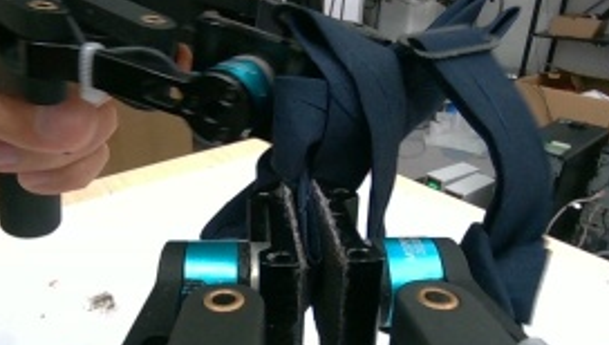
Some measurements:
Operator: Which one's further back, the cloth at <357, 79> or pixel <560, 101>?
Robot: pixel <560, 101>
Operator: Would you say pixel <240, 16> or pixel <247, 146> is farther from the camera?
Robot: pixel <247, 146>
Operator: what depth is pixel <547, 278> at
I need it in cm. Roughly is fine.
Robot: 41
